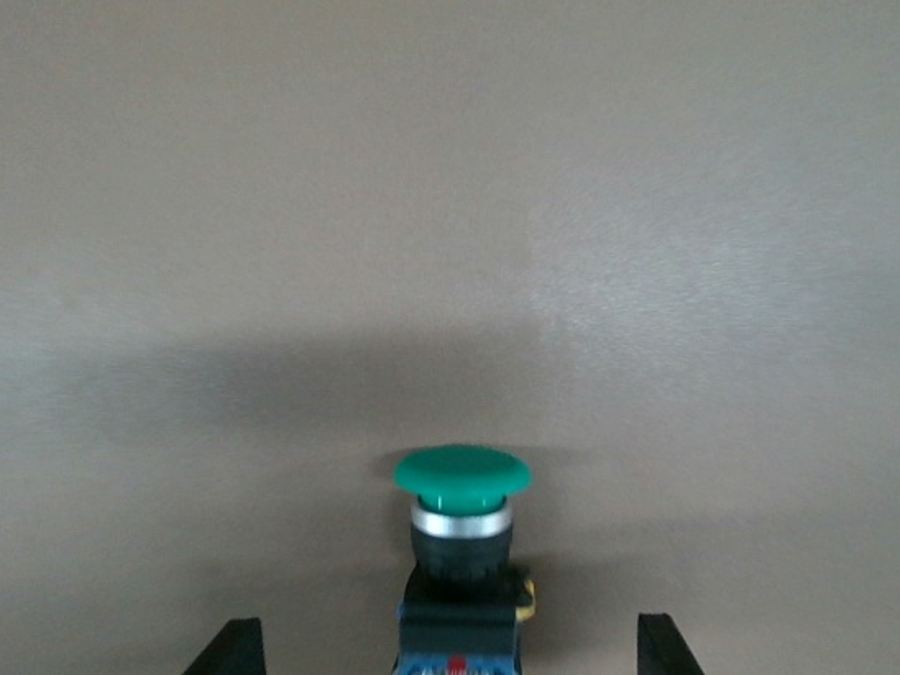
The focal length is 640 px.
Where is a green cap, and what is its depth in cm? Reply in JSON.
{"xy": [459, 480], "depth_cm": 18.2}
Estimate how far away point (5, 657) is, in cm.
21.1
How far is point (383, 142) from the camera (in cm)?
19.6
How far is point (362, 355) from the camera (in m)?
0.20
